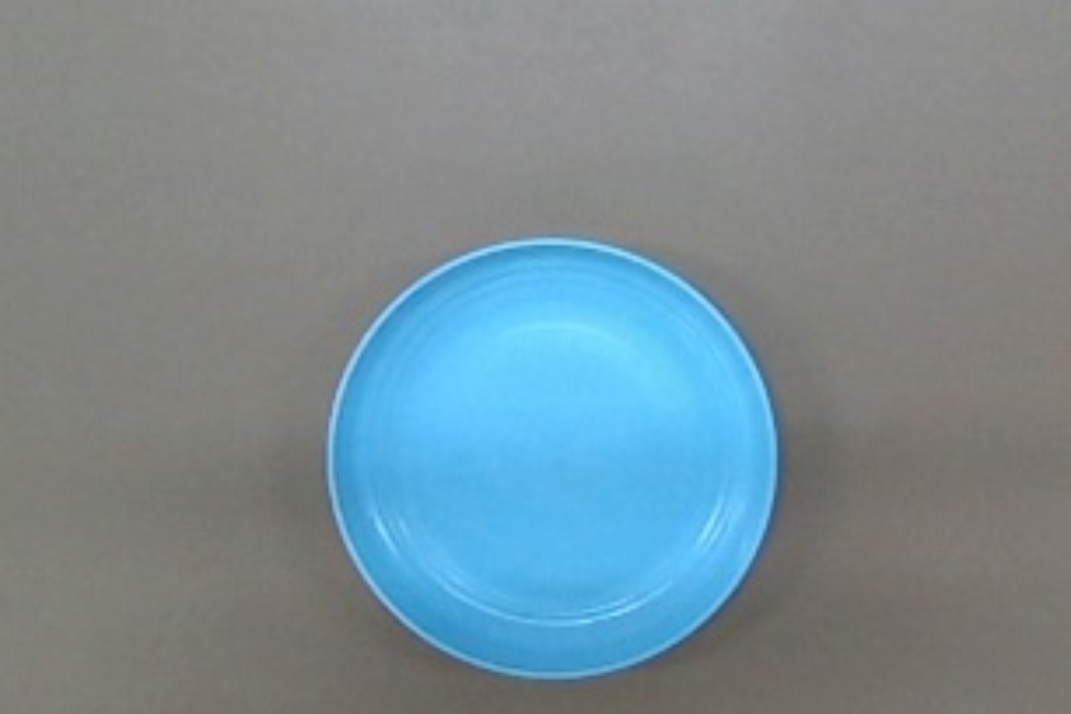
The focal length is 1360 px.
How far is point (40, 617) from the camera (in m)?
0.628
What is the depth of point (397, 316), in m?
0.599
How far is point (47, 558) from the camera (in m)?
0.625
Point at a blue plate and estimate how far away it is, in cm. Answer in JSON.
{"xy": [558, 460], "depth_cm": 61.8}
